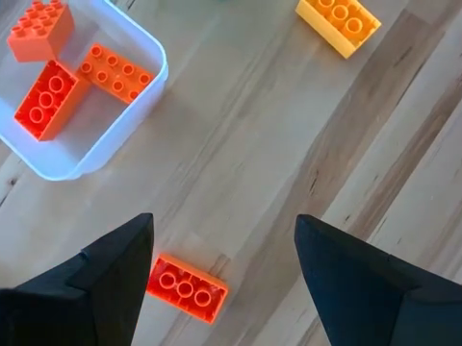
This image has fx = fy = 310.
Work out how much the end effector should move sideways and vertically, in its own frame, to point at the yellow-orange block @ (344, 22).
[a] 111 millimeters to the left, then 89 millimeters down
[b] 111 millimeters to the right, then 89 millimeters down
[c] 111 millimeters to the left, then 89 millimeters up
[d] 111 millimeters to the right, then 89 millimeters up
d
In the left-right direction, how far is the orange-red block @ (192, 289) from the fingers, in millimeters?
18 millimeters to the left
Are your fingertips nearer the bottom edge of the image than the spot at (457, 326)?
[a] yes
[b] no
b
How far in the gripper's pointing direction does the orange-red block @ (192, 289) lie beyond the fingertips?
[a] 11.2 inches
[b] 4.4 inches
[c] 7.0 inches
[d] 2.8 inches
b
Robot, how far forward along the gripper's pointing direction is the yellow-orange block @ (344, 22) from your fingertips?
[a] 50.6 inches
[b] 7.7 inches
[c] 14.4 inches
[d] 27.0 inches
b
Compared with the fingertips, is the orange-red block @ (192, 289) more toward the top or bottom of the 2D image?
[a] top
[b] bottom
b
